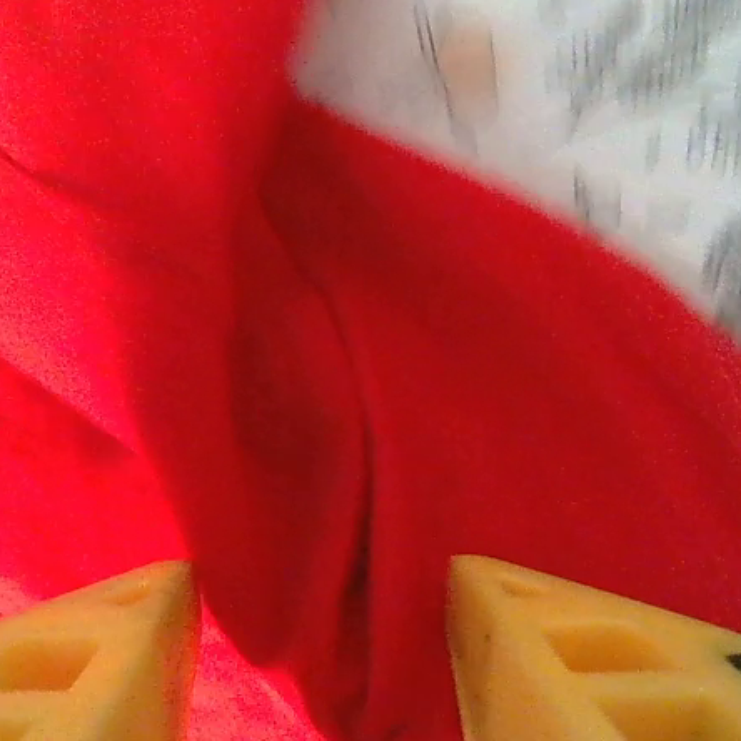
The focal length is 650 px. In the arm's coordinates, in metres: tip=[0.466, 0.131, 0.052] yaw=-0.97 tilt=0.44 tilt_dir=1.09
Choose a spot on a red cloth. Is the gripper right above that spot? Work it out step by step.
Red cloth: pixel (97, 277)
Going straight down, the gripper lands at: (347, 539)
Gap right in the image ~ -0.042 m
Gap up in the image ~ 0.046 m
Image right, in the arm's axes = (cos(yaw), sin(yaw)) = (cos(-0.97), sin(-0.97)) = (0.565, -0.825)
Image up, in the arm's axes = (-sin(yaw), cos(yaw)) = (0.825, 0.565)
Move = gap right * image right + gap up * image up = -0.042 * (0.565, -0.825) + 0.046 * (0.825, 0.565) = (0.014, 0.061) m
Goal = tip + move = (0.466, 0.131) + (0.014, 0.061) = (0.480, 0.192) m
Length of the move = sqrt(0.014**2 + 0.061**2) = 0.063 m
Lined up (within 0.02 m)? 0.063 >= 0.02, so no
